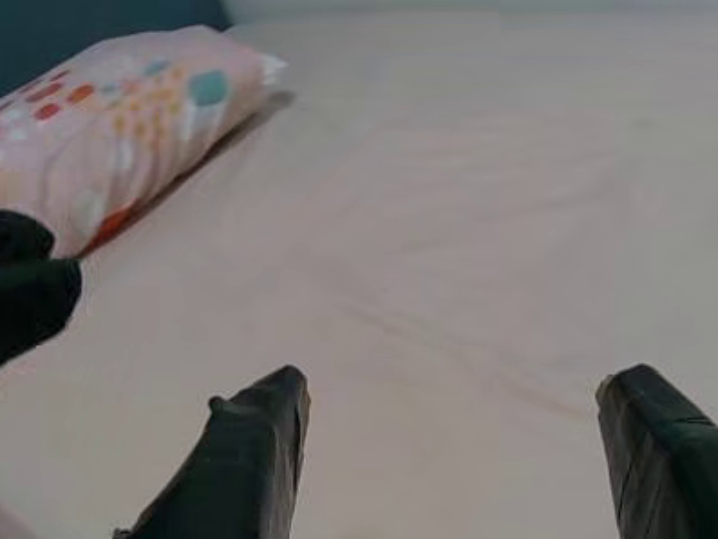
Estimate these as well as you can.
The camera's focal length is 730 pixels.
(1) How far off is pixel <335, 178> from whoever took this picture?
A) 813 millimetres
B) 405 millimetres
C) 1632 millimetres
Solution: A
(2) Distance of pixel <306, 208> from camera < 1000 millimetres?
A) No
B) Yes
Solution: B
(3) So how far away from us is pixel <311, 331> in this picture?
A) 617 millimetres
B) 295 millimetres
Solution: A
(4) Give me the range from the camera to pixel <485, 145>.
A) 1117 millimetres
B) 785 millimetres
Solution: B
